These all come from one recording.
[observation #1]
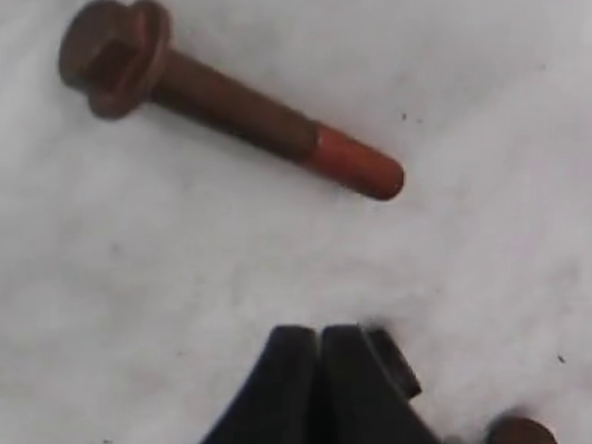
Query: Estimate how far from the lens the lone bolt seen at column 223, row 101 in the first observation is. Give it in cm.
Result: 12.8 cm, roughly.
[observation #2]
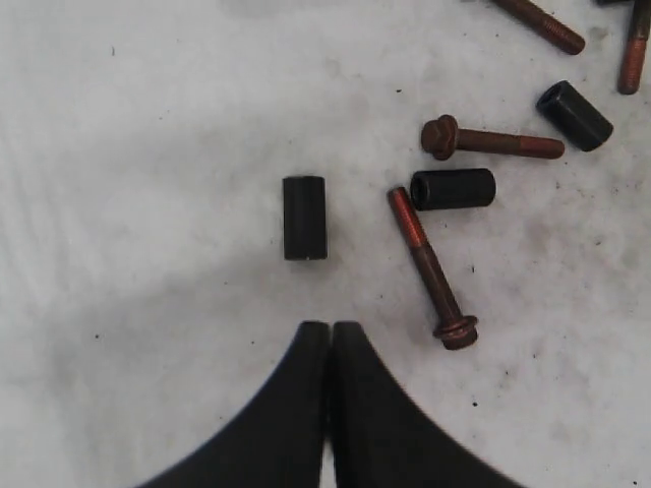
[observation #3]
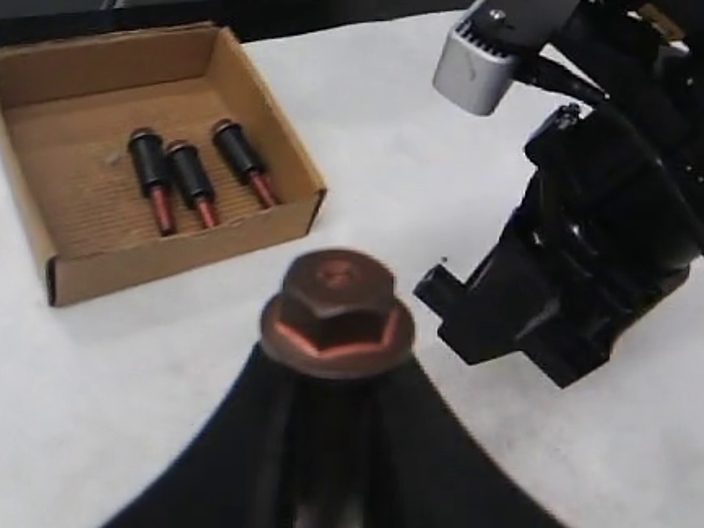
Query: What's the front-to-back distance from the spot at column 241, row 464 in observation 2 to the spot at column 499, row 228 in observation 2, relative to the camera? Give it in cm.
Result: It's 18.0 cm deeper.
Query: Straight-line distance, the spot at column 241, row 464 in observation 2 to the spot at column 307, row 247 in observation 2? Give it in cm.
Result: I get 14.0 cm.
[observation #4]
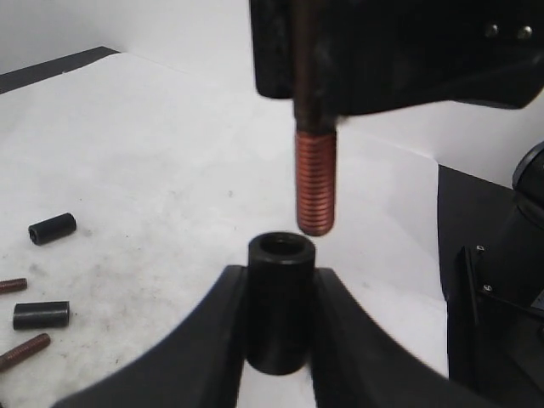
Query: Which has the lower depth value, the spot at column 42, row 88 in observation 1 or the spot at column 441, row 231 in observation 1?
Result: Looks like the spot at column 42, row 88 in observation 1.
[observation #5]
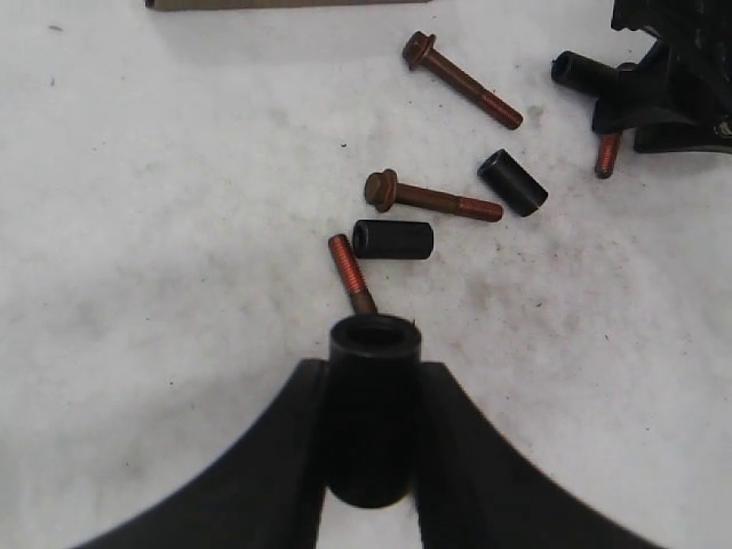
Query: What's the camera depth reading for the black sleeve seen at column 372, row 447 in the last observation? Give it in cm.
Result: Somewhere near 10.6 cm.
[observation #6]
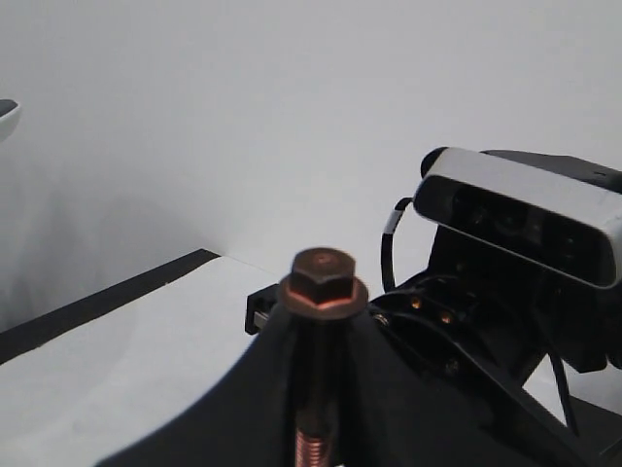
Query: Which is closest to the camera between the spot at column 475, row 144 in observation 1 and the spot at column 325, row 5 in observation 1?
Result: The spot at column 325, row 5 in observation 1 is closer to the camera.
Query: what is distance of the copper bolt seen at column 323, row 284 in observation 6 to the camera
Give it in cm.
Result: The depth is 9.9 cm.
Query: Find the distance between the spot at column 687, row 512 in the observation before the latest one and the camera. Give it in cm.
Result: Estimated at 29.1 cm.
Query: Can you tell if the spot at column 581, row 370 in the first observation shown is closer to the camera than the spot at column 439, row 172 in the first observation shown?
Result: Nope.
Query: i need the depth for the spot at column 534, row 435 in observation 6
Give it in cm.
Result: About 15.9 cm.
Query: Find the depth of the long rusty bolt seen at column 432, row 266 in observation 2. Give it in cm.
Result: The depth is 22.1 cm.
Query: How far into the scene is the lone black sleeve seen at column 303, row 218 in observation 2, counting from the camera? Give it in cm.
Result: The depth is 20.2 cm.
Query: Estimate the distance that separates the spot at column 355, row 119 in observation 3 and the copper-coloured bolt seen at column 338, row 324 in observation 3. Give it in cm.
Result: Around 46.4 cm, point to point.
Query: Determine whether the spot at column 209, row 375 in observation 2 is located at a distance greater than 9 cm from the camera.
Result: Yep.
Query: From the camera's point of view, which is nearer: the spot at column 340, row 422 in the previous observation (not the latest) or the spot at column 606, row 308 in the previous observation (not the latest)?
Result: That would be the spot at column 340, row 422 in the previous observation (not the latest).
